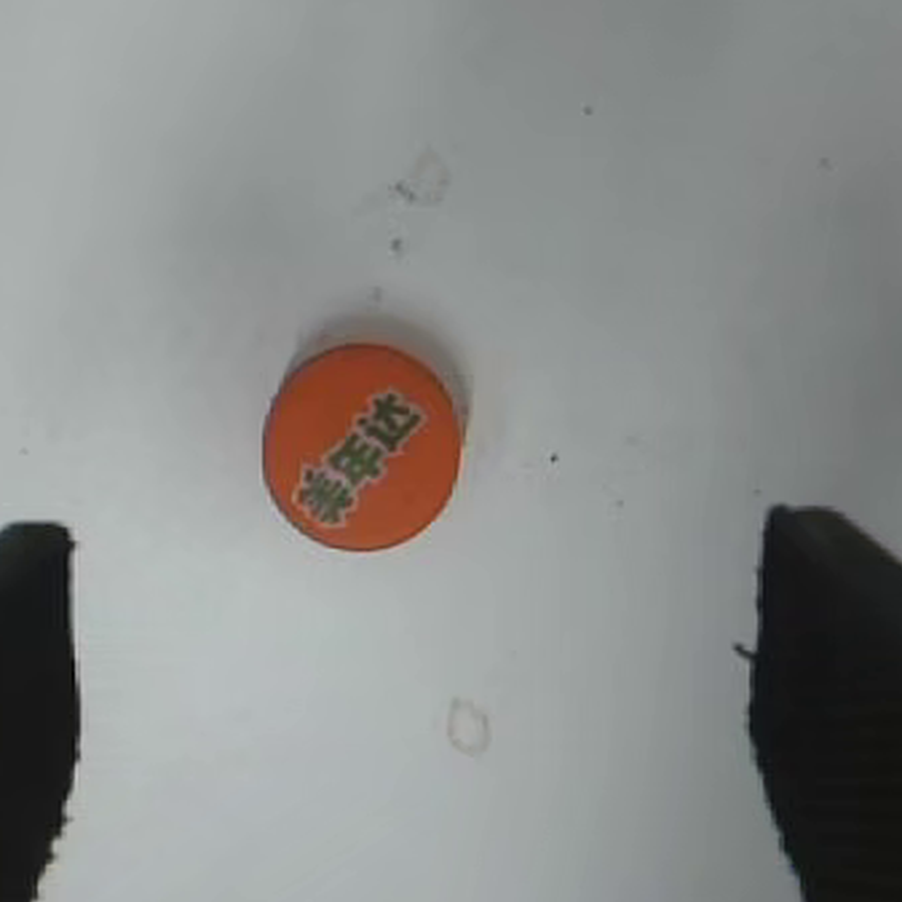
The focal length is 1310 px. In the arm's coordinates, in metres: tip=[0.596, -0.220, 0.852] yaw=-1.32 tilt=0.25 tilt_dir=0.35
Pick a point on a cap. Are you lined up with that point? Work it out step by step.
Cap: at (359, 442)
Going straight down, the gripper lands at: (427, 452)
Error right in the picture ≈ -0.009 m
Error up in the picture ≈ 0.002 m
Picture right, in the arm's axes = (cos(yaw), sin(yaw)) = (cos(-1.32), sin(-1.32)) = (0.248, -0.969)
Picture up, in the arm's axes = (-sin(yaw), cos(yaw)) = (0.969, 0.248)
Move = error right × picture right + error up × picture up = -0.009 × (0.248, -0.969) + 0.002 × (0.969, 0.248) = (0.000, 0.009) m
New position = tip + move = (0.596, -0.220) + (0.000, 0.009) = (0.596, -0.211) m
Distance to move = √(0.000² + 0.009²) = 0.009 m
Lined up (within 0.02 m)? 0.009 < 0.02, so yes
